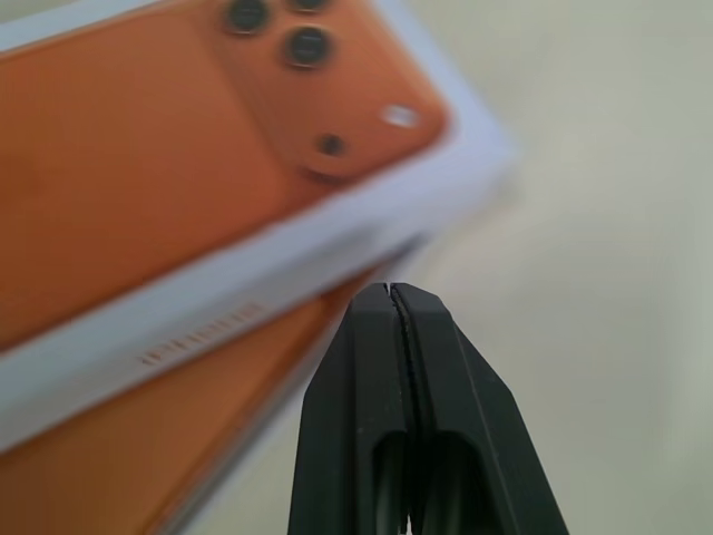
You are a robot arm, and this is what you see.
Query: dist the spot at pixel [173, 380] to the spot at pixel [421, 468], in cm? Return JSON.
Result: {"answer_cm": 7.6}
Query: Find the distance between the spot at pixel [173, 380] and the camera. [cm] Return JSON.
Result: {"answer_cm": 11.2}
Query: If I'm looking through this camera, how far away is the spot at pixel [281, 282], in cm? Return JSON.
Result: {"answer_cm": 10.6}
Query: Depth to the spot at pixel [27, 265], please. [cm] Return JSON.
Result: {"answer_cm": 9.6}
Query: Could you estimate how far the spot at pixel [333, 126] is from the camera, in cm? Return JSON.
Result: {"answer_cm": 10.9}
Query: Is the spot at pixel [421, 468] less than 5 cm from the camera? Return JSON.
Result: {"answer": false}
